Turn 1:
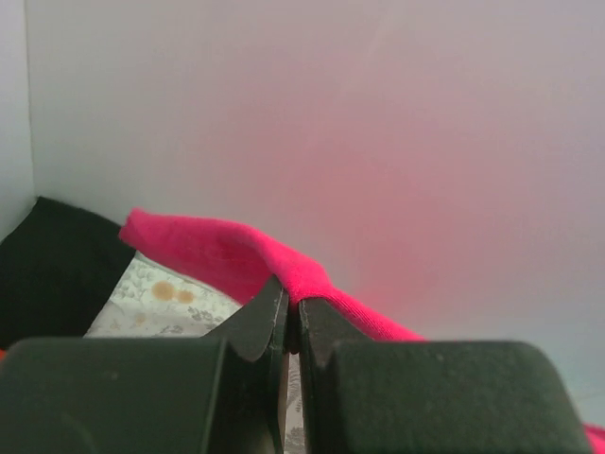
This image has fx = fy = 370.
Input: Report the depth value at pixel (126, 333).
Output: Estimated at 59.3cm.
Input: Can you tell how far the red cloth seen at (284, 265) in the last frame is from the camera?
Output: About 13.3cm.
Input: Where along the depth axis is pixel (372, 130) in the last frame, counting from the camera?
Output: I'd say 48.2cm.
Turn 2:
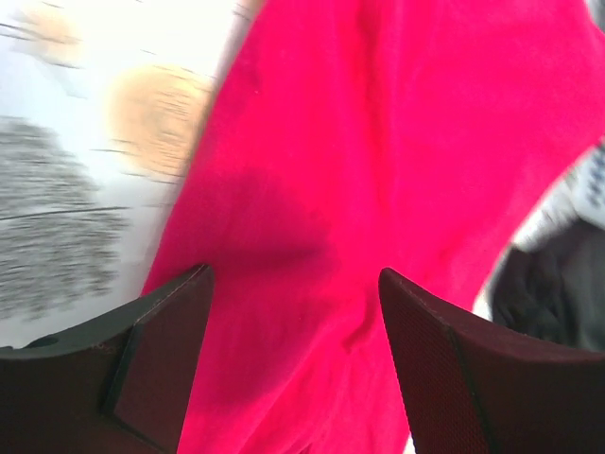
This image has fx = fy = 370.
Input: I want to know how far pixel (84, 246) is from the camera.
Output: About 12.6cm from the camera.
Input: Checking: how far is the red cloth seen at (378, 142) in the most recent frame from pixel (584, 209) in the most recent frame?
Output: Roughly 24.1cm in a straight line.
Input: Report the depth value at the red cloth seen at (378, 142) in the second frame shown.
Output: 17.9cm from the camera.
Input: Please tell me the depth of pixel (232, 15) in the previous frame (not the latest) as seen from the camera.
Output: I'd estimate 41.7cm.
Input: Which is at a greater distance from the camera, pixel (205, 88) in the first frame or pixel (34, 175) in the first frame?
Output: That's pixel (34, 175) in the first frame.
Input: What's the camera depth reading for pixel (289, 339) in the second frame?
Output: Maybe 17.2cm.
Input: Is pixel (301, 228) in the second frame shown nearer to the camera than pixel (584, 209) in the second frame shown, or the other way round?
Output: Pixel (301, 228) in the second frame shown is nearer the lens.
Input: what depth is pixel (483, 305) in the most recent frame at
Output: 28.5cm from the camera.
